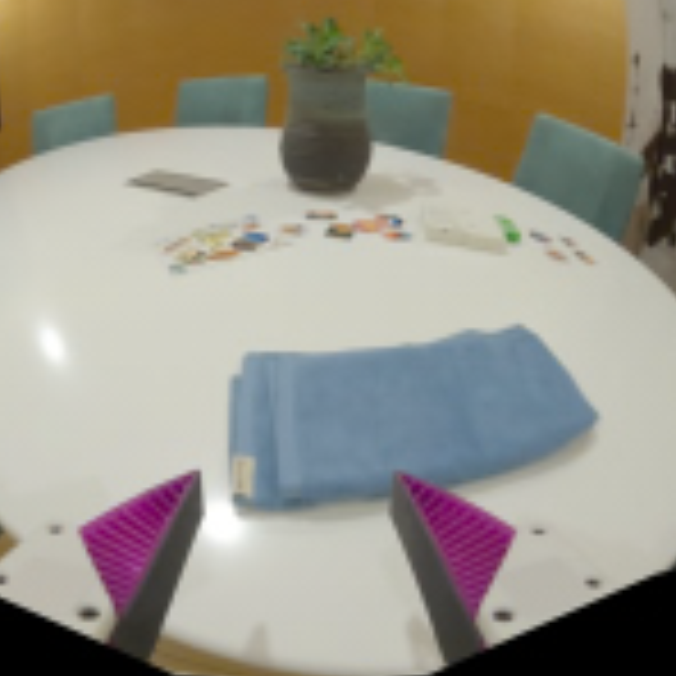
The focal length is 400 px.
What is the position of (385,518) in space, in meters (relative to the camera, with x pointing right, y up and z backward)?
(0.040, -0.142, -0.293)

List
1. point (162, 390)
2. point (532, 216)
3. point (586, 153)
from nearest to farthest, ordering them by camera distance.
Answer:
point (162, 390) → point (532, 216) → point (586, 153)

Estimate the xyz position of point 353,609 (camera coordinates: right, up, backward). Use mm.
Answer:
(16, -190, -232)

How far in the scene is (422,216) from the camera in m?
0.725

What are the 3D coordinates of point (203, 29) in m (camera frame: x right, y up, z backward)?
(-1.015, 2.473, -2.340)

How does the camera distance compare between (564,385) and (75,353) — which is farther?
(75,353)

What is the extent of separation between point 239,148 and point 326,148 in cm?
57.8

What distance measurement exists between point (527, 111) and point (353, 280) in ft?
8.030

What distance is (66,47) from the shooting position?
6.778 ft

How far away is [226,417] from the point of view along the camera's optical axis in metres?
0.359

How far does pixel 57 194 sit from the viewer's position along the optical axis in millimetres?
882

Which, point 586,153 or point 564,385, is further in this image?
point 586,153

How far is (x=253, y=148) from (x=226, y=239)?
0.708m

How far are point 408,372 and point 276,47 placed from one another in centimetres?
307.6

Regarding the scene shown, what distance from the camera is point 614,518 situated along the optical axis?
27.8 centimetres

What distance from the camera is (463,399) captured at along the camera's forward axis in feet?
1.220

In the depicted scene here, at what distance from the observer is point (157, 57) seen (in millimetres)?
2442

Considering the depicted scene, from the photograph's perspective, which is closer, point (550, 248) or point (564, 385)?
point (564, 385)

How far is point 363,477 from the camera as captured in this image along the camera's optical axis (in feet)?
0.976

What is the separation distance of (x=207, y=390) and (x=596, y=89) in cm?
278.5

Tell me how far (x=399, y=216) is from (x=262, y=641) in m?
0.719

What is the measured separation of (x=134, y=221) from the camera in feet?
2.311

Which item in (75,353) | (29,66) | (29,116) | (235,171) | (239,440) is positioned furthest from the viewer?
(29,116)
